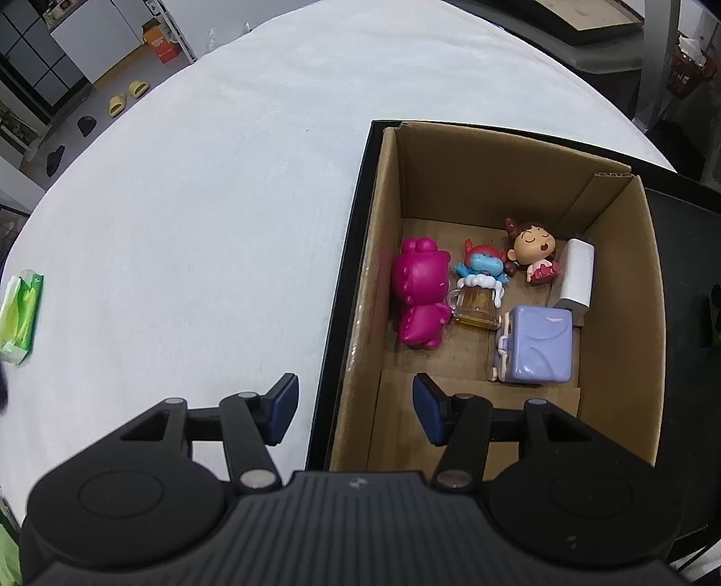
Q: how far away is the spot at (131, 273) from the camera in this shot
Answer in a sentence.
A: The range from the camera to the spot at (131, 273) is 29.4cm.
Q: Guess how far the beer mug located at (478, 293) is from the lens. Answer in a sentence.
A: The beer mug located at (478, 293) has a depth from the camera of 19.6cm.
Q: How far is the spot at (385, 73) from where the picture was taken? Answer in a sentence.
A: Seen from the camera, the spot at (385, 73) lies at a depth of 32.0cm.
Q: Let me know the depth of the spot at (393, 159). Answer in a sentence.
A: The camera is separated from the spot at (393, 159) by 16.5cm.
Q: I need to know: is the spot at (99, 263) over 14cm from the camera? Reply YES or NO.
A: YES.
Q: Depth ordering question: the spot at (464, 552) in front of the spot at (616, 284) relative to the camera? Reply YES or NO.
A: YES.
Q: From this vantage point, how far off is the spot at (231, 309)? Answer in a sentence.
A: From the viewpoint of this photo, the spot at (231, 309) is 25.8cm away.
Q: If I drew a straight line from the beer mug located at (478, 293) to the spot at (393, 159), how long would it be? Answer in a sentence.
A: Between the beer mug located at (478, 293) and the spot at (393, 159), the distance is 9.5cm.
